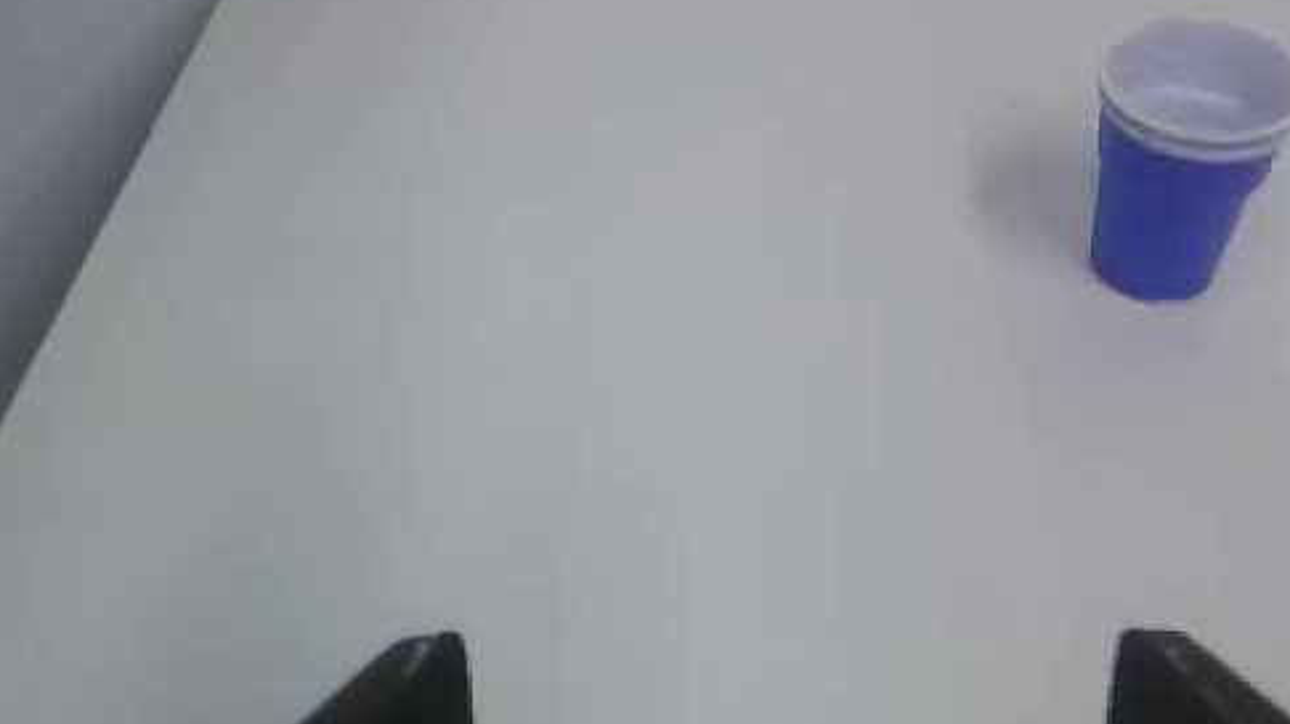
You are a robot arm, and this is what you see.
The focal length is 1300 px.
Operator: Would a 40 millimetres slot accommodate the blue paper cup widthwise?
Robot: no
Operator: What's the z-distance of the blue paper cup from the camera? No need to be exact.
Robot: 503 millimetres
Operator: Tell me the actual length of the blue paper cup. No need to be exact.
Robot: 104 millimetres
